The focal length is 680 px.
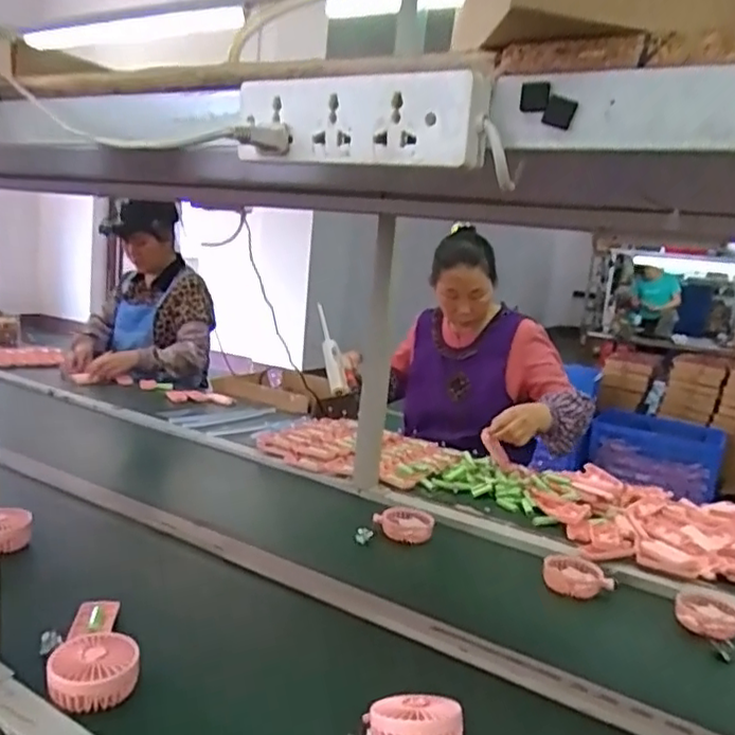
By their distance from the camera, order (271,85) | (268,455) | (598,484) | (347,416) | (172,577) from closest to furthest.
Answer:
1. (271,85)
2. (172,577)
3. (598,484)
4. (268,455)
5. (347,416)

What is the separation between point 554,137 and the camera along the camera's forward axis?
0.36 metres

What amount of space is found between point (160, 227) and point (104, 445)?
71.0cm

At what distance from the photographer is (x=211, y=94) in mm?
467

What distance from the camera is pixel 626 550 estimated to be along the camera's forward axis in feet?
3.52

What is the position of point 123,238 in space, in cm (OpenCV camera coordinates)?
(-81.5, -43.0, 226.0)

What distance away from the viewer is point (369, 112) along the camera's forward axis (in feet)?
1.23

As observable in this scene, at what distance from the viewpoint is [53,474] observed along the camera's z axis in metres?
1.36

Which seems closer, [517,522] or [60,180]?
[517,522]

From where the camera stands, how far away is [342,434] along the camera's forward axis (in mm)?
1520

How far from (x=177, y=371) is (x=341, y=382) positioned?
754mm

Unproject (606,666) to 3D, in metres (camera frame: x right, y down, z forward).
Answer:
(0.306, 0.383, 0.866)

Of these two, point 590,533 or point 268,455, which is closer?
point 590,533

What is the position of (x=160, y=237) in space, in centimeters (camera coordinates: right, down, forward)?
(-65.2, -40.9, 213.3)

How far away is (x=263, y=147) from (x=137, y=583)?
2.674 feet

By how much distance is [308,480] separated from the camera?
4.522 feet

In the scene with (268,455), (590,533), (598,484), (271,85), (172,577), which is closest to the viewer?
(271,85)

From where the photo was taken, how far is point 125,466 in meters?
1.64

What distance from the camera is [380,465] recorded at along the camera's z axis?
132.7cm

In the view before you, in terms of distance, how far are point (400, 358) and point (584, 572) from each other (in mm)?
821

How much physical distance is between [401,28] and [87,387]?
147.9 cm

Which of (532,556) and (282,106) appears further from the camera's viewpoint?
(532,556)

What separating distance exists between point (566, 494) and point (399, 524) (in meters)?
0.33
